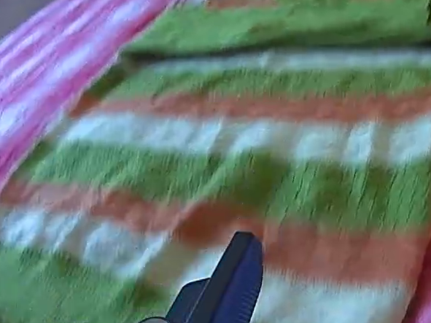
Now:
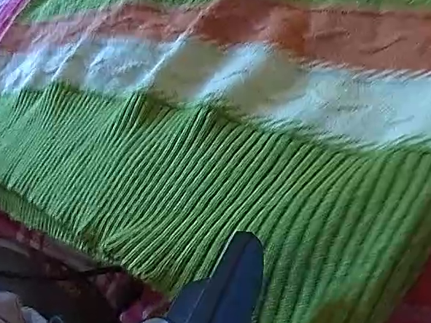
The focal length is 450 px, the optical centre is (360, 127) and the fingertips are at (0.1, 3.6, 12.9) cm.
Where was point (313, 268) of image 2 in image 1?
out of view
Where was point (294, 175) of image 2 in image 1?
out of view
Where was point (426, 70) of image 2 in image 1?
[347, 285]
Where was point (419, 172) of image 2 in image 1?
out of view
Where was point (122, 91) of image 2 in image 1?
[117, 273]
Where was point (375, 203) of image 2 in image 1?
out of view
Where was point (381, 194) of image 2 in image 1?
out of view
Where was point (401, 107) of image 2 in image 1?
[326, 316]
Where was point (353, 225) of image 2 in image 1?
out of view
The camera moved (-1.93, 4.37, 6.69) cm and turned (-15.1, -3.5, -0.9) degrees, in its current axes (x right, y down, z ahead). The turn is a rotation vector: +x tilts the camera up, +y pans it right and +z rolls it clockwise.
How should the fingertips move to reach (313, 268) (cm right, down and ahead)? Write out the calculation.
In image 1: out of view, so can't triangulate
Estimated depth ≈ 13.0 cm
Right of the camera = (x − centre x) × depth ÷ focal length = (313 − 360) × 13.0 ÷ 450 = -1.4 cm
Down from the camera = (y − centre y) × depth ÷ focal length = (268 − 127) × 13.0 ÷ 450 = 4.1 cm
From the fingertips = (right, down, depth) − fingertips = (-1.4, 4.1, 13.0) − (0.1, 3.6, 12.9) = (-1.5, 0.5, 0.1) cm
Between the fingers? yes
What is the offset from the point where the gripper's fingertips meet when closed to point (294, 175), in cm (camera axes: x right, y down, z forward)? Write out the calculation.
In image 1: out of view, so can't triangulate
Estimated depth ≈ 15.5 cm
Right of the camera = (x − centre x) × depth ÷ focal length = (294 − 360) × 15.5 ÷ 450 = -2.3 cm
Down from the camera = (y − centre y) × depth ÷ focal length = (175 − 127) × 15.5 ÷ 450 = 1.7 cm
From the fingertips = (right, down, depth) − fingertips = (-2.3, 1.7, 15.5) − (0.1, 3.6, 12.9) = (-2.4, -1.9, 2.6) cm
Between the fingers? no
